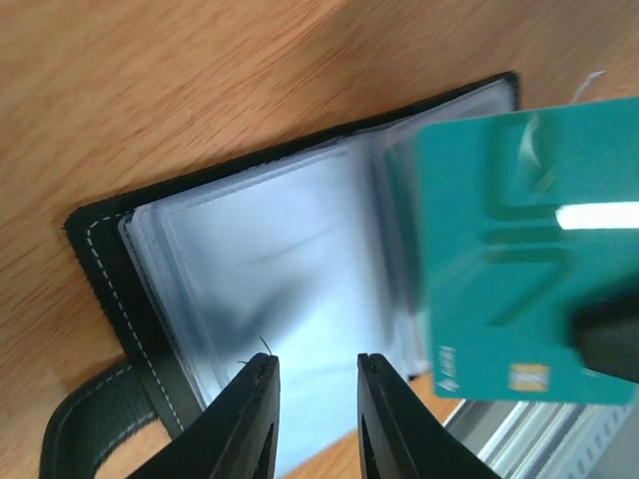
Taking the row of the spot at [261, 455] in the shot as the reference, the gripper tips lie above it.
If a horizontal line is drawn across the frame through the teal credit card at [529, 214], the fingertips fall below it.
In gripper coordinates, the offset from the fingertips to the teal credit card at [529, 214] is 46 mm right, 39 mm up and 9 mm forward.
